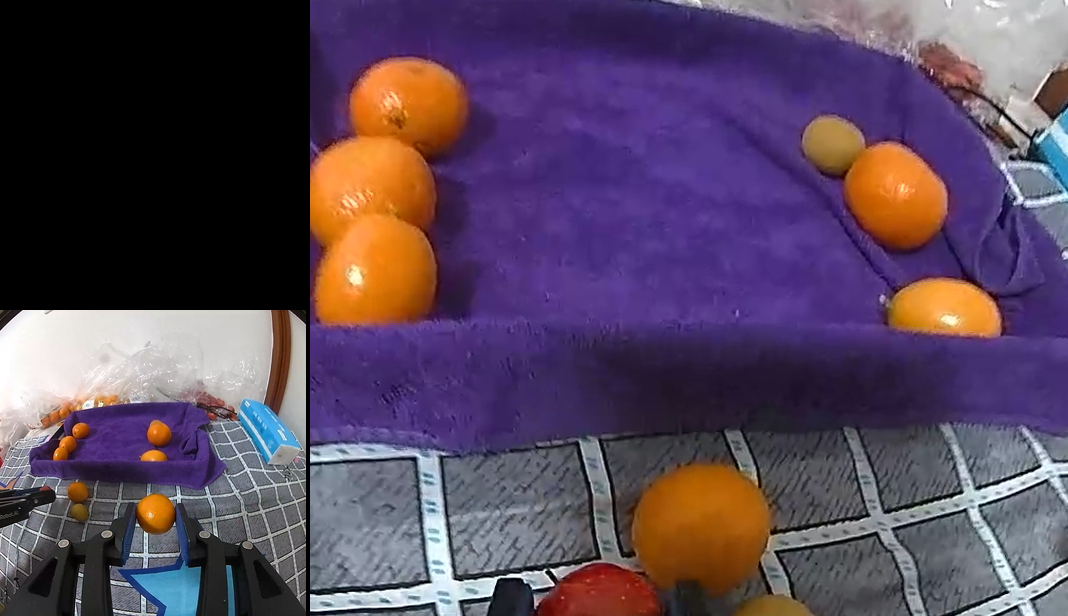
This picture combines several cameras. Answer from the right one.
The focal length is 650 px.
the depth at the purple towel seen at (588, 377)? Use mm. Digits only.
152
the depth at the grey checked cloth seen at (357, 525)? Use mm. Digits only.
131
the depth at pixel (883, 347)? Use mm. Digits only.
179
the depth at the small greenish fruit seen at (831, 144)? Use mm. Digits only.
273
